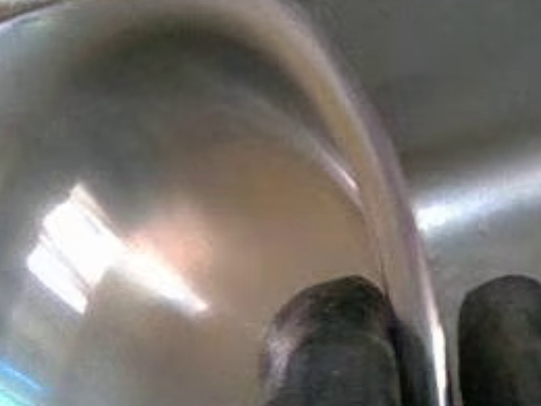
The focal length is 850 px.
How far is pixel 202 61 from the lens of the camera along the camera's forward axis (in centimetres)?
14.4

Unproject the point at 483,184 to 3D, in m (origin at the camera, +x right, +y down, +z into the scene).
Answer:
(0.088, -0.008, 0.341)

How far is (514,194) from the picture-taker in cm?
33.9

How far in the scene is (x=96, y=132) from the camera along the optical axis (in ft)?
0.545

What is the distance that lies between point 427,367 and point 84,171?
10.7cm

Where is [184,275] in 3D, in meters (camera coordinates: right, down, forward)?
(-0.016, 0.014, 0.159)

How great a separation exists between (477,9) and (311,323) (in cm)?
23.2

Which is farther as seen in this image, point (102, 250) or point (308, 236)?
point (102, 250)

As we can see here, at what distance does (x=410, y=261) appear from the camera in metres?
0.089

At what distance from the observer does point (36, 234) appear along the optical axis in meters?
0.180

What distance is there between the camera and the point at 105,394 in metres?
0.171

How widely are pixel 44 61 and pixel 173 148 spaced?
3.3 centimetres

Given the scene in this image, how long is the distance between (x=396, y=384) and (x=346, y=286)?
1.7cm

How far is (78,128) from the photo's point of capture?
0.168m

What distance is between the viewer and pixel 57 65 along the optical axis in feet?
0.541

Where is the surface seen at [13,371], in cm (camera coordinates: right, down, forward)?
(-5.5, 3.6, 18.2)

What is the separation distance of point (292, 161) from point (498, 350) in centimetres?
6.7

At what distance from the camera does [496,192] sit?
0.341 meters

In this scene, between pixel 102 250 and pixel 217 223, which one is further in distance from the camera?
pixel 102 250
